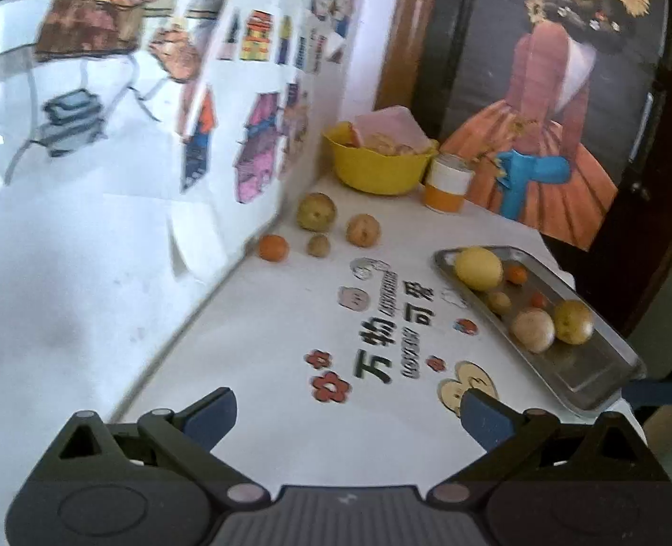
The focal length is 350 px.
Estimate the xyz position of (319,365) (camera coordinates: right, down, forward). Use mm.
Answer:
(-14, 76, 281)

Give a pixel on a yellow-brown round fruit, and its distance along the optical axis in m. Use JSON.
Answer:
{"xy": [574, 321], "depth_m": 0.335}

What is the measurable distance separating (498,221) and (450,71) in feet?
1.47

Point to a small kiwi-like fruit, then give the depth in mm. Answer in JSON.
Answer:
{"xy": [318, 244], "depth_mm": 417}

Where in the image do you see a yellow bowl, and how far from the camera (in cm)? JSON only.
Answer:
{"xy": [378, 171], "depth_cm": 58.2}

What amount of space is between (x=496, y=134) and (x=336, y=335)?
0.82 meters

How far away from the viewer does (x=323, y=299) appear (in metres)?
0.36

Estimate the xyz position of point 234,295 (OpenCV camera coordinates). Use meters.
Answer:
(-0.101, 0.021, 0.336)

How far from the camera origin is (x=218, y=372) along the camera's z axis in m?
0.25

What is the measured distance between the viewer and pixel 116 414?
7.80 inches

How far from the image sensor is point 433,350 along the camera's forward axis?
12.62 inches

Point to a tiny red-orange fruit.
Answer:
[538, 300]

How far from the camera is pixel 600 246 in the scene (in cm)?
91.2

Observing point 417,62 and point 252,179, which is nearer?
point 252,179

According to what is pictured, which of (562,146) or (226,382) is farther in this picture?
(562,146)

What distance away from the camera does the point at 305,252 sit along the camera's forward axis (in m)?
0.43

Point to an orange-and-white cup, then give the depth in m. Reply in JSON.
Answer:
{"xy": [447, 183], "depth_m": 0.602}

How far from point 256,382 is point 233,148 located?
195mm

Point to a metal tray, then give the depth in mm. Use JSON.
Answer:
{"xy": [596, 380], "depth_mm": 306}

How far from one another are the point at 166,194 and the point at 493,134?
89.9 centimetres

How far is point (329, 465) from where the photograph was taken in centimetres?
20.7

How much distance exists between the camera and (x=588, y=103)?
2.346ft

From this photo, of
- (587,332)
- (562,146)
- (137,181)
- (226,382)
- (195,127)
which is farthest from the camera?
(562,146)
